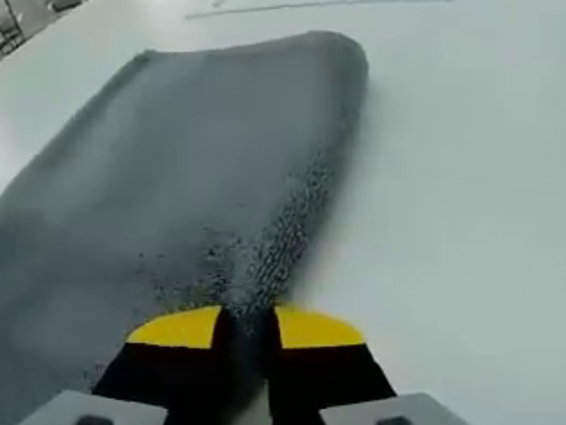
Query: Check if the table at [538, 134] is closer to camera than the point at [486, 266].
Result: No.
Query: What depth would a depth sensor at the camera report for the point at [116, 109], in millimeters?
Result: 219 millimetres.
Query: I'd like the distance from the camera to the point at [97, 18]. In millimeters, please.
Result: 506 millimetres.
